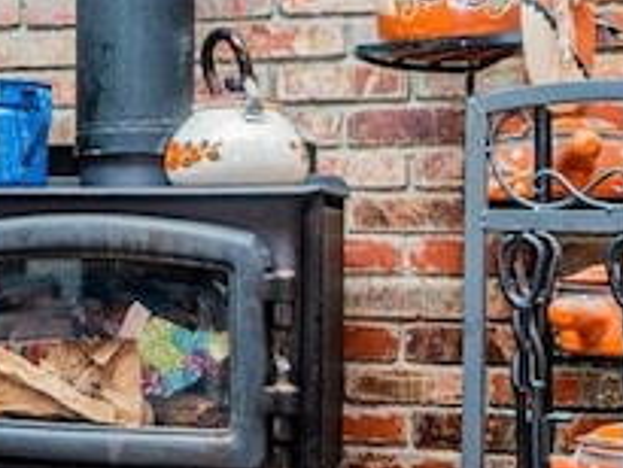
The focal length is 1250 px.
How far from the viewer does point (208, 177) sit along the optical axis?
1679 mm

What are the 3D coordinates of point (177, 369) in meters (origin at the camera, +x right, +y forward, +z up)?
(-0.18, 1.69, -0.18)

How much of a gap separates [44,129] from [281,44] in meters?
0.50

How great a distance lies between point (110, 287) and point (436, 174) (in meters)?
0.64

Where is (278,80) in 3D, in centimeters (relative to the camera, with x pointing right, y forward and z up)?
(-6, 215, 26)

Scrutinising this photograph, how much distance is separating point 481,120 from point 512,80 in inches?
30.8

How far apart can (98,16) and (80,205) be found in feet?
1.08

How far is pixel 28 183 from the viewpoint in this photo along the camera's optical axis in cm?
179

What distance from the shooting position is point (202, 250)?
1.62 meters

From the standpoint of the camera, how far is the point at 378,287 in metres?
2.12

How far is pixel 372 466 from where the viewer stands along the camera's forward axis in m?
2.12

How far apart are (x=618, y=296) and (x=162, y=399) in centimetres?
66

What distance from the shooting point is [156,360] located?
170 centimetres

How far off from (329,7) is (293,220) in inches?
24.0

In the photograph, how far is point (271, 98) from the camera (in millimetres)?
2147

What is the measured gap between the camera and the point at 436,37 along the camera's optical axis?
170 centimetres

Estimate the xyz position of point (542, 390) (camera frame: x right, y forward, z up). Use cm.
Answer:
(23, 131, -16)

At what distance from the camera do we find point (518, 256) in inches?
52.2
